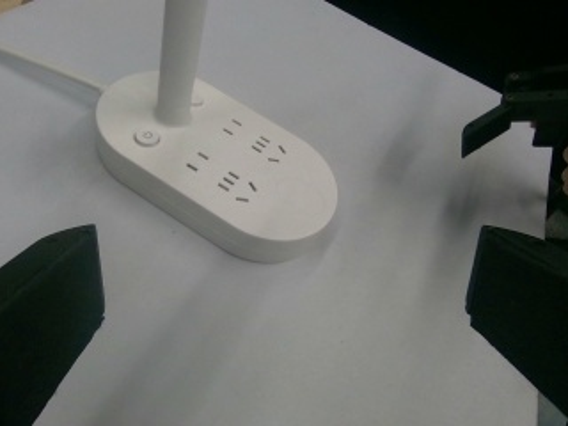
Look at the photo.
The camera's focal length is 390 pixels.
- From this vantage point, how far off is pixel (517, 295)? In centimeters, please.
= 7.9
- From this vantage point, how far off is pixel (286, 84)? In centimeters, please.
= 37.1
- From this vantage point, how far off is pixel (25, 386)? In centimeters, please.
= 6.0
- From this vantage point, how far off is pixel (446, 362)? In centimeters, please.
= 26.0
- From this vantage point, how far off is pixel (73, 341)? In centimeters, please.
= 7.3
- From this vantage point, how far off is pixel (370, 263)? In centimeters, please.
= 28.4
